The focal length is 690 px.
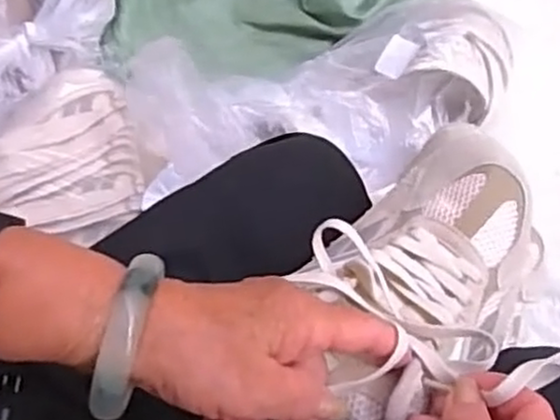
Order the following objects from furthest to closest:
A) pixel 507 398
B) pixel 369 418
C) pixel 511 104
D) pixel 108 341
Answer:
pixel 511 104
pixel 369 418
pixel 507 398
pixel 108 341

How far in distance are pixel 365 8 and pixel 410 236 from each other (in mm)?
665

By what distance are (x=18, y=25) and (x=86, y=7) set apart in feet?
0.28

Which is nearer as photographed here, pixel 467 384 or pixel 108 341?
pixel 108 341

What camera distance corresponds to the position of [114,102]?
88.0cm

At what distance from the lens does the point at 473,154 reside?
0.41 metres

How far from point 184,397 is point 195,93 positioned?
0.42 meters

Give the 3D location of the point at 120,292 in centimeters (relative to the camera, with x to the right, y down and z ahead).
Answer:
(-6.1, 3.1, 27.6)

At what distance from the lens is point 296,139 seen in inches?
19.01

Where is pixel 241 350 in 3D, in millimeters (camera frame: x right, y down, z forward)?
(-15, 55, 279)

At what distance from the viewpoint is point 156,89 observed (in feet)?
2.36

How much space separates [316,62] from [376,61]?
87 millimetres

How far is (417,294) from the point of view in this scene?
363mm

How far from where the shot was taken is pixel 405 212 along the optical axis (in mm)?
401

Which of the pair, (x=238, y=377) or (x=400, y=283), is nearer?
(x=238, y=377)

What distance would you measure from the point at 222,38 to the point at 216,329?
830 mm

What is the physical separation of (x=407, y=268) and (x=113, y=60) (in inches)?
25.79

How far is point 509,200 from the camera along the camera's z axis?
0.39 metres

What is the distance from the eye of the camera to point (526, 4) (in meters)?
0.97

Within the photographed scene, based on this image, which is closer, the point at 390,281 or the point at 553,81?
the point at 390,281

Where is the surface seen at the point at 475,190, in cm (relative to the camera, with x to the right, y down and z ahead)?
(11.3, -1.1, 39.1)

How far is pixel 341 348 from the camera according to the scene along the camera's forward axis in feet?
1.02

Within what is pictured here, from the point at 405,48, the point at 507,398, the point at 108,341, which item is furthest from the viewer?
the point at 405,48
